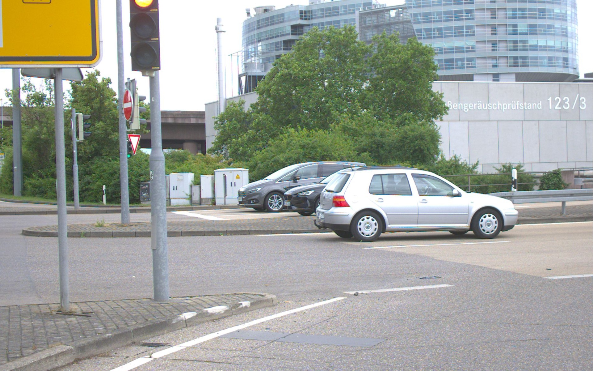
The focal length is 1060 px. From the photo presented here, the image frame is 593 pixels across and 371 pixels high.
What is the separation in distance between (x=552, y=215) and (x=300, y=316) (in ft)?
60.3

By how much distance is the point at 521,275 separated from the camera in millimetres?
14823

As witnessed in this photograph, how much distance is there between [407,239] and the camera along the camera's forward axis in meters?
21.9

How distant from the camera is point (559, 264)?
53.3 feet

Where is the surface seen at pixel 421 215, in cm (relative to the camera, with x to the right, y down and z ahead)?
(250, 66, 2092)

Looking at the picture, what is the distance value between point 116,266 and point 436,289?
5.78 m

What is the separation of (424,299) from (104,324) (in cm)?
433

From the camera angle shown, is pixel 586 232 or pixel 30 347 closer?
pixel 30 347

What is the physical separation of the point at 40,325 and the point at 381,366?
133 inches

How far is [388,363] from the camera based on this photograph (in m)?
8.10

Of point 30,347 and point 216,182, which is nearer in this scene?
point 30,347

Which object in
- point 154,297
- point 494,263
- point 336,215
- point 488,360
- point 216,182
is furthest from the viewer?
point 216,182

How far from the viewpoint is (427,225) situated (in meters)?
21.0

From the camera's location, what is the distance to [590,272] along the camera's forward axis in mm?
15148

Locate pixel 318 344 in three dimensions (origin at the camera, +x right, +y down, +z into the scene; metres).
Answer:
(0.20, 1.37, 8.96)

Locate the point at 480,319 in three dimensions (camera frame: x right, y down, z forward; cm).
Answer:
(187, 137, 1061)

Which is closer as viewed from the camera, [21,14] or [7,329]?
[7,329]

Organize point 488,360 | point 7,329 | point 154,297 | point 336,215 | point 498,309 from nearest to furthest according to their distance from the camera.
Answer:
point 488,360
point 7,329
point 498,309
point 154,297
point 336,215

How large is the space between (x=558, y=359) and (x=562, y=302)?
3.75m

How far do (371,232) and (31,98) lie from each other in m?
46.0

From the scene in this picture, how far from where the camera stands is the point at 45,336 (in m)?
9.40

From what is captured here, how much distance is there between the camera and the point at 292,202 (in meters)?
31.4

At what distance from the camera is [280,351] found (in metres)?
8.68
